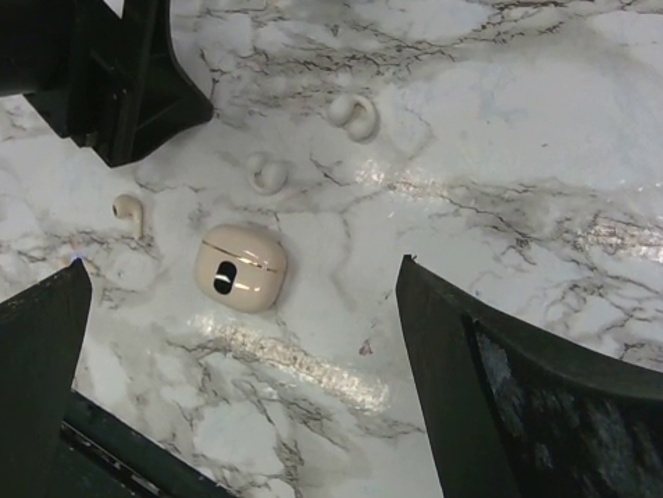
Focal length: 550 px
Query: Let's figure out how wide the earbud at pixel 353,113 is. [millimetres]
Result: Roughly 28 mm.
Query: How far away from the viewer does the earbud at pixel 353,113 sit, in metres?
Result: That's 0.310 m.
